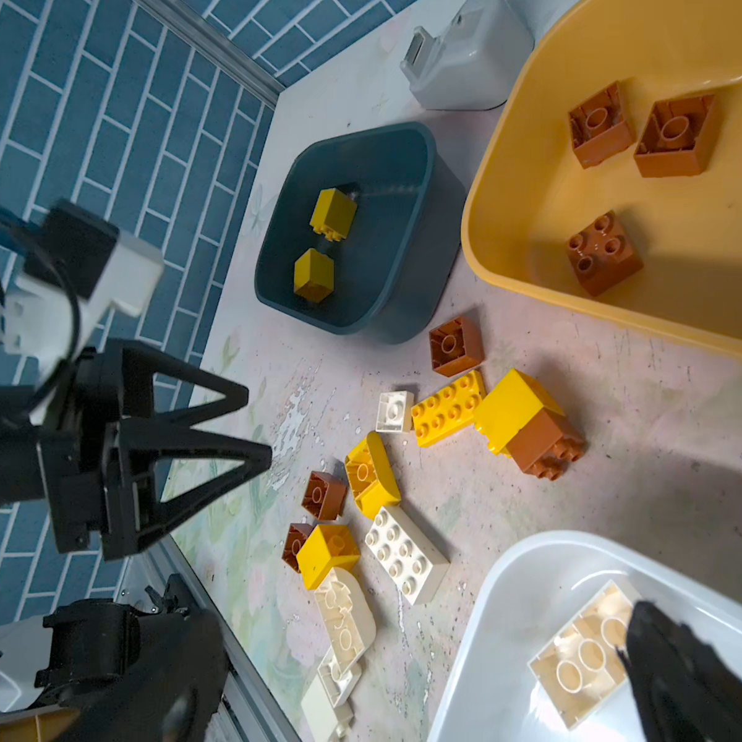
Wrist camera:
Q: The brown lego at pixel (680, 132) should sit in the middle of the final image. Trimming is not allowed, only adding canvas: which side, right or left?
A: right
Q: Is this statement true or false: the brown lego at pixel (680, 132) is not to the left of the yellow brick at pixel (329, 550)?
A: true
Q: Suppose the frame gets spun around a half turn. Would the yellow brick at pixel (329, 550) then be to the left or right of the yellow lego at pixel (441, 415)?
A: right
